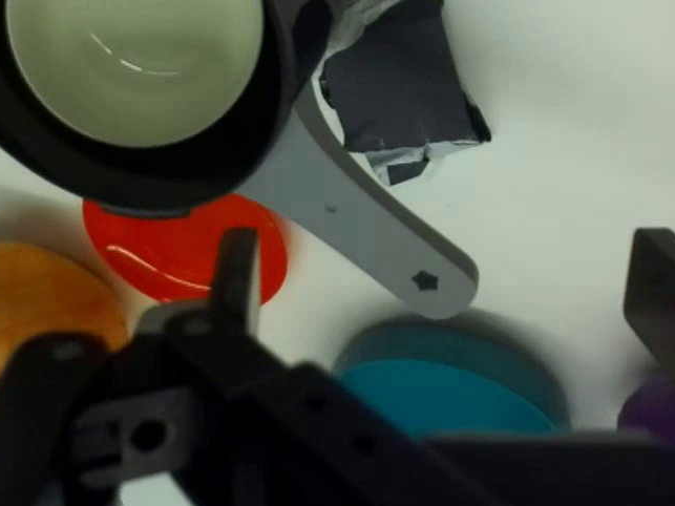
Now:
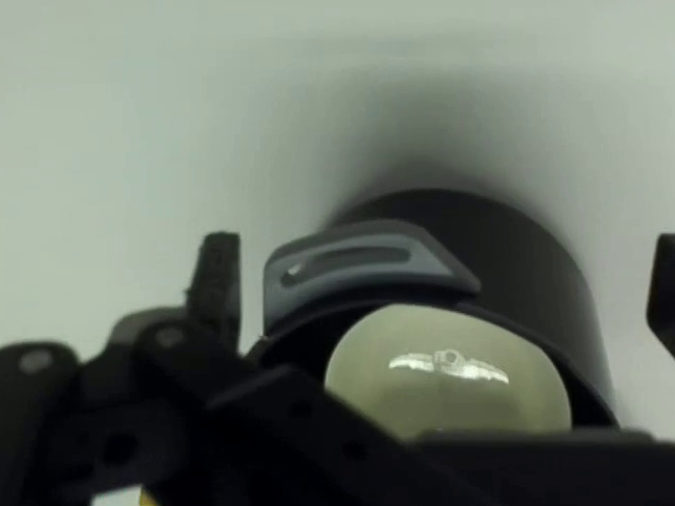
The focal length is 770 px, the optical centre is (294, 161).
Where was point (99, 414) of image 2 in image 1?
on the gripper
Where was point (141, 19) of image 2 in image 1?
out of view
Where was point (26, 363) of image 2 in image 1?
on the gripper
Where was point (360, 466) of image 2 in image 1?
on the gripper
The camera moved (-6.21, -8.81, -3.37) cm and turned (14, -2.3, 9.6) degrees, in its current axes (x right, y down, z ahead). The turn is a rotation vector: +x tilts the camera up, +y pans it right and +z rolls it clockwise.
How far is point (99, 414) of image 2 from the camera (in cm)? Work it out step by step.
Same point in image 1: it moves with the camera, so can't triangulate
Depth ≈ 11.1 cm
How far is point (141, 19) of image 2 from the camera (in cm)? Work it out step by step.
Same point in image 1: out of view, so can't triangulate
Depth ≈ 27.0 cm
